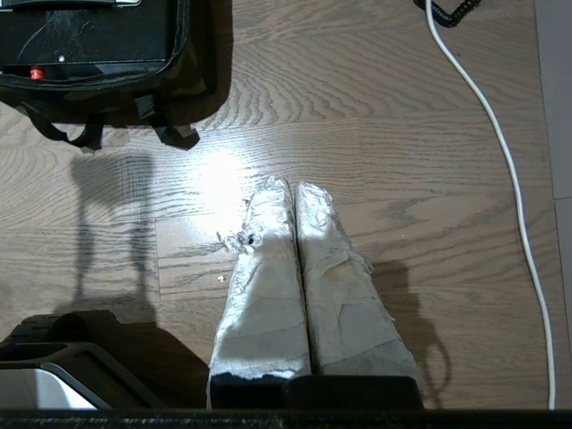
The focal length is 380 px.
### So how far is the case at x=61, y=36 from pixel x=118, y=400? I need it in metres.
0.427

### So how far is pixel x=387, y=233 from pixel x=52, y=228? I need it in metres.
0.527

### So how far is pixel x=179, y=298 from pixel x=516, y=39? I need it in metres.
0.651

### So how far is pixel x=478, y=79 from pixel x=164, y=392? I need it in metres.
0.681

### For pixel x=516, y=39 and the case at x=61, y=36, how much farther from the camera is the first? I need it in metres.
0.151

